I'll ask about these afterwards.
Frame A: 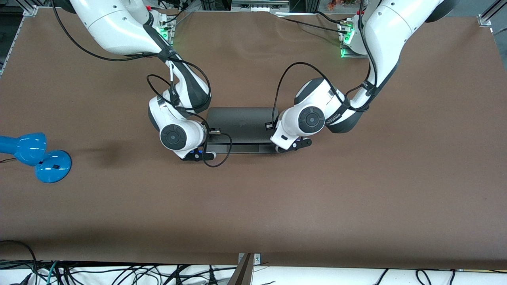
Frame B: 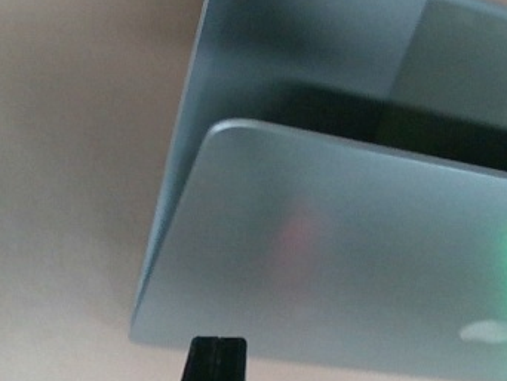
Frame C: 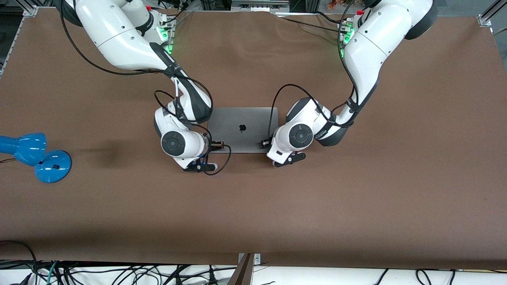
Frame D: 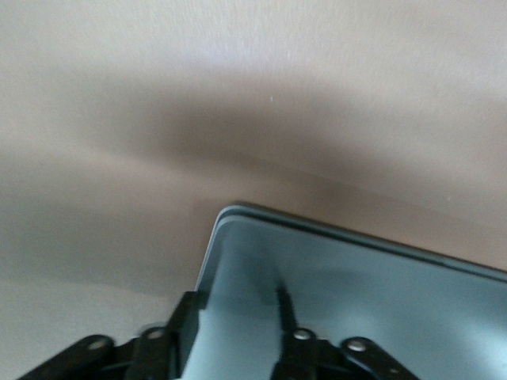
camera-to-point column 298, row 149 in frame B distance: 8 in
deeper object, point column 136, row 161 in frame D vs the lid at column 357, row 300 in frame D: the lid at column 357, row 300 in frame D
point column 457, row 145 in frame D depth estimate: 6 in
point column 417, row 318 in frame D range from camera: 7 in
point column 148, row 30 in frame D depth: 5 in
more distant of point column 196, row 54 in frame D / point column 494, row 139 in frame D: point column 494, row 139 in frame D
